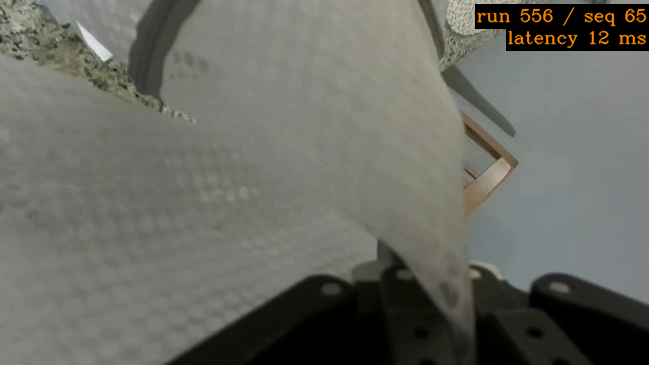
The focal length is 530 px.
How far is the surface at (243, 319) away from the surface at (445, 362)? 4 cm
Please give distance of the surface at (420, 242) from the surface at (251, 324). 4 cm
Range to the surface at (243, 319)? 11 cm
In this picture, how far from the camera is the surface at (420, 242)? 12 cm
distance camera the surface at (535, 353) 9 cm
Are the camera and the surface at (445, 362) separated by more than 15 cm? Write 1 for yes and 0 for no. 0
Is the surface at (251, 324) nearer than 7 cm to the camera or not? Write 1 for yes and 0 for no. 0
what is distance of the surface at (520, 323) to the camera 10 cm
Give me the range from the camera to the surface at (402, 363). 9 cm
